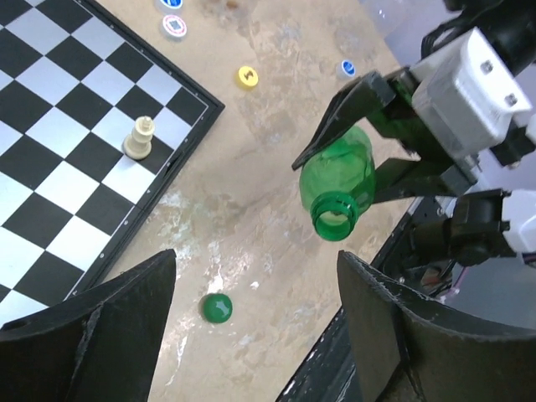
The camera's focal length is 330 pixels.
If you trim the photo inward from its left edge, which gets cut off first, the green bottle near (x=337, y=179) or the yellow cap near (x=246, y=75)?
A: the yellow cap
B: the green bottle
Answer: A
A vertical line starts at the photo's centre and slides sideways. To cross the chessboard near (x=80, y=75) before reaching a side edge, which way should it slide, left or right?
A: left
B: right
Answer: A
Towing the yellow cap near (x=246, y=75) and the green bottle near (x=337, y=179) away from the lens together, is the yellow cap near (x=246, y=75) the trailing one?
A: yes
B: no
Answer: B
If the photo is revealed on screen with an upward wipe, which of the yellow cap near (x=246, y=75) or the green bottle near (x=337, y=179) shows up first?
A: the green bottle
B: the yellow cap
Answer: A
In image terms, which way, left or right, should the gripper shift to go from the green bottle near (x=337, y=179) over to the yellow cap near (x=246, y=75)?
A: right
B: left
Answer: B
